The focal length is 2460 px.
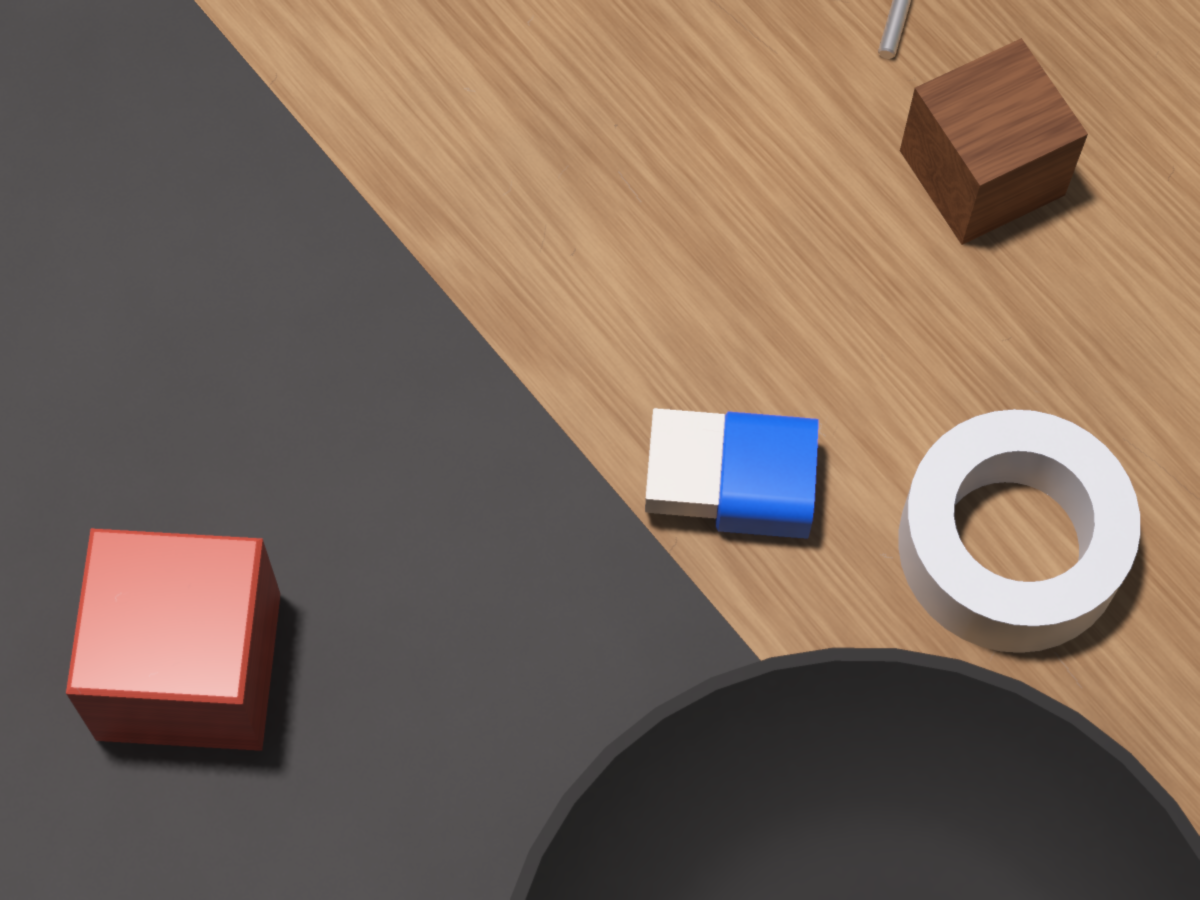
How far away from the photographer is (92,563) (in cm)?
53.1

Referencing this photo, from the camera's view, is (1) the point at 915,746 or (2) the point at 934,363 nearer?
(1) the point at 915,746

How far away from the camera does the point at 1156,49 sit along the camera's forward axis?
62.8 cm

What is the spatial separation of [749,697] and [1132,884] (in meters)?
0.091

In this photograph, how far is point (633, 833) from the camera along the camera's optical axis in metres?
0.530

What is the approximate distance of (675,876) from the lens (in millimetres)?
535

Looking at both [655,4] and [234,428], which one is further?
[655,4]

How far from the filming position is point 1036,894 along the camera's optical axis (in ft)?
1.758

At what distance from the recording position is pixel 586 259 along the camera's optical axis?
0.603 metres

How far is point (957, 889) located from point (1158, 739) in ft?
0.196

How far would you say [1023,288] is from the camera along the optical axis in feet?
1.972

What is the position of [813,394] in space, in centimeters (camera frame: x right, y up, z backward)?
(5.1, 1.3, -58.9)

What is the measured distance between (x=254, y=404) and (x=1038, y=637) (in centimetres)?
19.2

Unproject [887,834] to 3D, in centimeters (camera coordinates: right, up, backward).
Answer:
(6.3, -8.5, -54.3)

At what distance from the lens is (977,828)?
54.0cm

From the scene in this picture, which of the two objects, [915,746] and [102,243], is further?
[102,243]

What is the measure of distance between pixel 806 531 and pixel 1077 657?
68 millimetres
